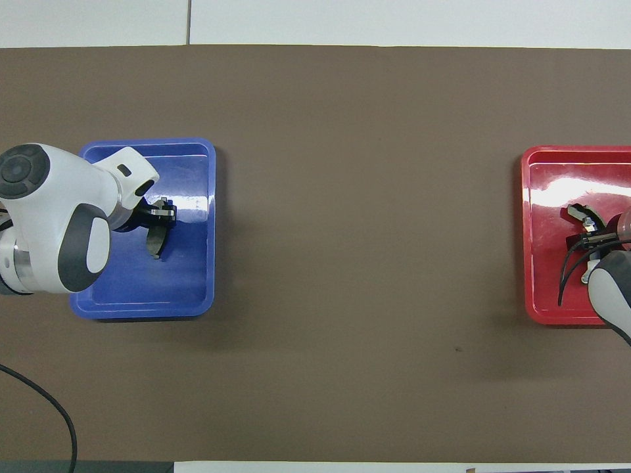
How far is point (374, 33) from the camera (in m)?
0.912
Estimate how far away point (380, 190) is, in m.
0.874
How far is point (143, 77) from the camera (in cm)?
89.2
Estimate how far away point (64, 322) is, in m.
0.842
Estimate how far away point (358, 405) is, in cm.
81.9
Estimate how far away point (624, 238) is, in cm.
66.4
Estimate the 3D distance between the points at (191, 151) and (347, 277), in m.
0.382
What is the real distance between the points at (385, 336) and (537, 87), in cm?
57.0
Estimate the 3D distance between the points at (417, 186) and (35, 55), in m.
0.819
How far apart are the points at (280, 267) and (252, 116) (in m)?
0.304
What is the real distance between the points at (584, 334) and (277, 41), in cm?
82.6
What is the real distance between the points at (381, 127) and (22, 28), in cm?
76.5
